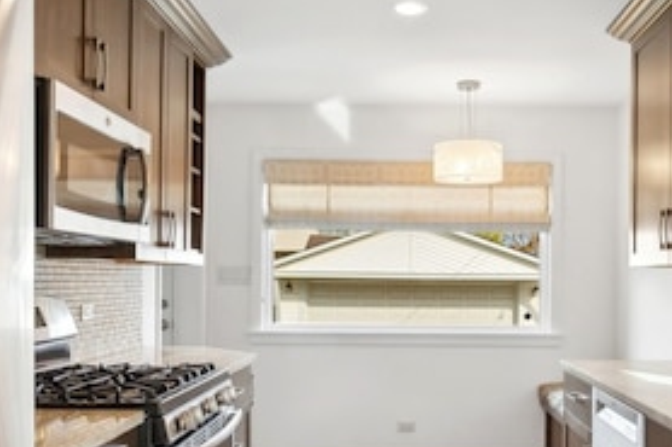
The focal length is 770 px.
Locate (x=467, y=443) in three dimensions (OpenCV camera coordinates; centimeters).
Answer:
(90, 150, 511)

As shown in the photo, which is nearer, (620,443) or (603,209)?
(620,443)

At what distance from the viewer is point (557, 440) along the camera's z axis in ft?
15.4

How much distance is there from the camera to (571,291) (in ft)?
17.1

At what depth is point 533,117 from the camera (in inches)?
209

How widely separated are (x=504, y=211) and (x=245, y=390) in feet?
7.90

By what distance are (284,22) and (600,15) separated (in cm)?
149

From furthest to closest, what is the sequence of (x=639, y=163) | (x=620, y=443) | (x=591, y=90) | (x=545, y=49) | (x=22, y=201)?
(x=591, y=90) → (x=545, y=49) → (x=639, y=163) → (x=620, y=443) → (x=22, y=201)

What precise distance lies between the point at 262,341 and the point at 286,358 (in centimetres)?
20

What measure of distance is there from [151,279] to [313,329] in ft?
4.91

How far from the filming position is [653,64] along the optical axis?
3.13 m

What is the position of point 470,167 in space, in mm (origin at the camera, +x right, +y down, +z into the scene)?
(764, -305, 4334)

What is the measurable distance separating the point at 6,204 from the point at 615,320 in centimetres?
463

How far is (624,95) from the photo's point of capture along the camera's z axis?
490cm

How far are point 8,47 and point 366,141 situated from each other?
4.14 m

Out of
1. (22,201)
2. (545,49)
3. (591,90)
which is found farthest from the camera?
(591,90)

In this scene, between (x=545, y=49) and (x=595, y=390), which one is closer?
(x=595, y=390)

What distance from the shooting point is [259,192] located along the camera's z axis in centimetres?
542

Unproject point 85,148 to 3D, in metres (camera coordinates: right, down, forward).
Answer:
(-0.71, -0.21, 2.35)

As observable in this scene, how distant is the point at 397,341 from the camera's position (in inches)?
206

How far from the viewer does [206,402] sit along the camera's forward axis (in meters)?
2.54

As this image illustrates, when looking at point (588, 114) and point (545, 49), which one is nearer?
point (545, 49)

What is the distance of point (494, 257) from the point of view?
5.41 meters
